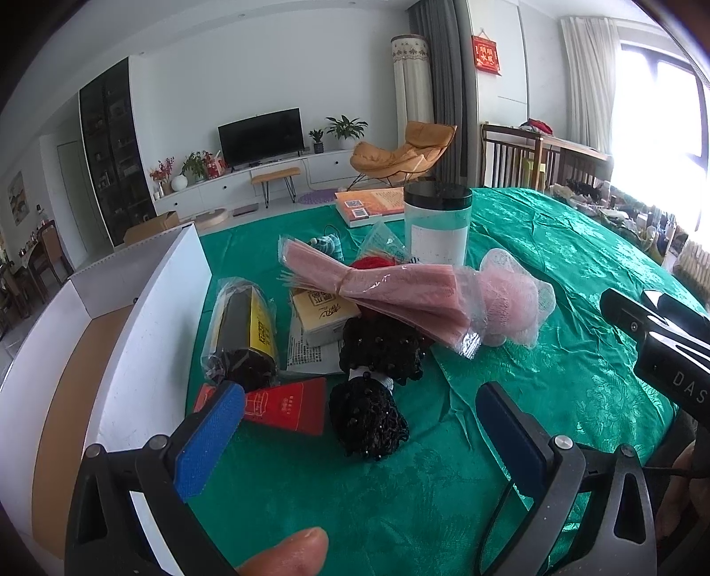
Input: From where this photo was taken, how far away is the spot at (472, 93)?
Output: The image puts the spot at (472, 93) at a depth of 70.3 inches.
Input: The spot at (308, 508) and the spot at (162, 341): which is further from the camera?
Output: Of the spot at (308, 508) and the spot at (162, 341), the one farther from the camera is the spot at (162, 341).
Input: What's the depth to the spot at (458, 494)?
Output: The spot at (458, 494) has a depth from the camera of 5.8 inches.
